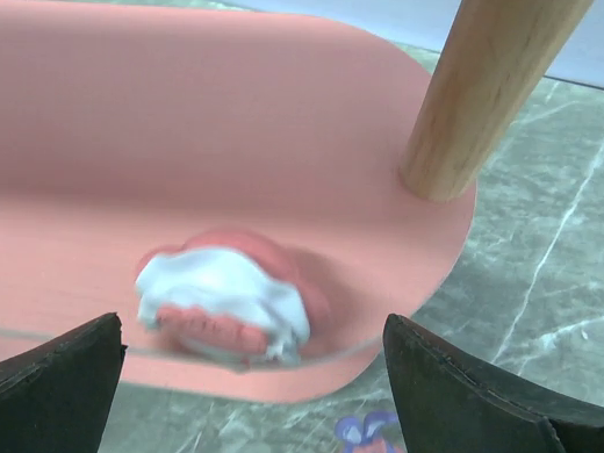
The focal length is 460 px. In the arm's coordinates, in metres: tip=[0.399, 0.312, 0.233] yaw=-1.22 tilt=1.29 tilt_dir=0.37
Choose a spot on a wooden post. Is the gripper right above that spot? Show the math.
Wooden post: pixel (505, 38)
Where the gripper would land: (251, 326)
Offset right in the image ≈ 0.072 m
Offset up in the image ≈ 0.059 m
Image right, in the arm's axes = (cos(yaw), sin(yaw)) = (cos(-1.22), sin(-1.22)) = (0.344, -0.939)
Image up, in the arm's axes = (-sin(yaw), cos(yaw)) = (0.939, 0.344)
Move = offset right * image right + offset up * image up = 0.072 * (0.344, -0.939) + 0.059 * (0.939, 0.344) = (0.080, -0.047) m
New position = tip + move = (0.399, 0.312) + (0.080, -0.047) = (0.479, 0.265) m
Distance to move = sqrt(0.080^2 + (-0.047)^2) = 0.093 m
Lined up (within 0.02 m)? 0.093 >= 0.02, so no
